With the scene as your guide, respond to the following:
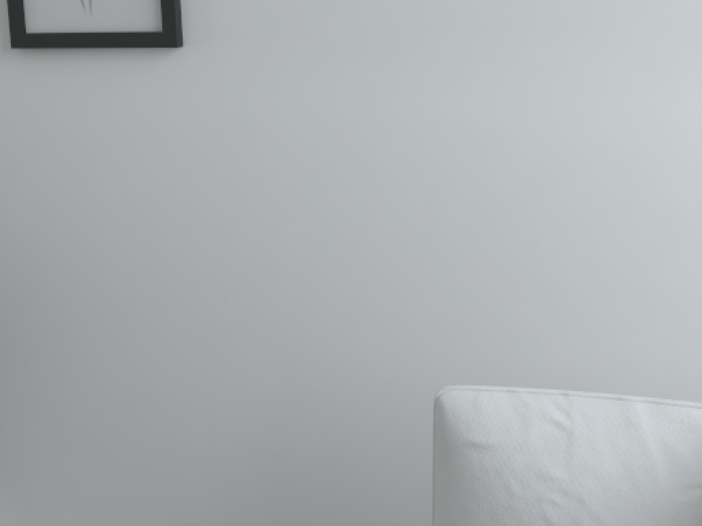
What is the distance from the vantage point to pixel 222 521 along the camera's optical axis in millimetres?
1508

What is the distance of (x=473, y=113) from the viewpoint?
1.27m

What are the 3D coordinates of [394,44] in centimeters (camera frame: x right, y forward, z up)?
(5, 128, 23)

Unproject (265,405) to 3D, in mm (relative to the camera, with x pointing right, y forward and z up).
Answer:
(-103, 1445, -170)

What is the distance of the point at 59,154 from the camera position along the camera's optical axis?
1469 mm

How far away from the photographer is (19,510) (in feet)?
5.35

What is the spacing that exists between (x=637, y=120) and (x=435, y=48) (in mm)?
217

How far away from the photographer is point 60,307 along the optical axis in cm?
152

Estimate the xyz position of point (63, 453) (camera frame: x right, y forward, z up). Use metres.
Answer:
(-0.38, 1.58, -0.25)

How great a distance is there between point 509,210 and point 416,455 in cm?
31

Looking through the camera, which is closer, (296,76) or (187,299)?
(296,76)

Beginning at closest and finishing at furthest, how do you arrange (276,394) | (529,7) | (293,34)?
(529,7) → (293,34) → (276,394)

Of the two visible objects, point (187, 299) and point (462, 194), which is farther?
point (187, 299)

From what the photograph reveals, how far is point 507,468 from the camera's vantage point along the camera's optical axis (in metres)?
1.06

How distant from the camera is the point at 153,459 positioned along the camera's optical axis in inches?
60.0

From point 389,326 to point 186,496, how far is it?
37 centimetres

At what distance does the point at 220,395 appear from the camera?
1465 mm

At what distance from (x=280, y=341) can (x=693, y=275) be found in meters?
0.47

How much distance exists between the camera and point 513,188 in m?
1.27

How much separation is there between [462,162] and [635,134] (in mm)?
178

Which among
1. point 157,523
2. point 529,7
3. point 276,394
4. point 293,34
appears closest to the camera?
point 529,7

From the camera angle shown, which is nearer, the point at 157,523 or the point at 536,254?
the point at 536,254

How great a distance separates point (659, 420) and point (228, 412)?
58cm
